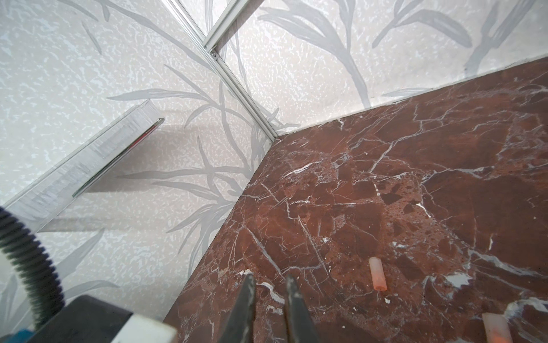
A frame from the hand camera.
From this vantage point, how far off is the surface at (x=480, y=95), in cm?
33.8 cm
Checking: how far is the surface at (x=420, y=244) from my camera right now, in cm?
25.8 cm
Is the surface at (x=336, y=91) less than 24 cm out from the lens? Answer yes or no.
No
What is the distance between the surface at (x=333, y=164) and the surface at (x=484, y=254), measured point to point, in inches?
11.4 in
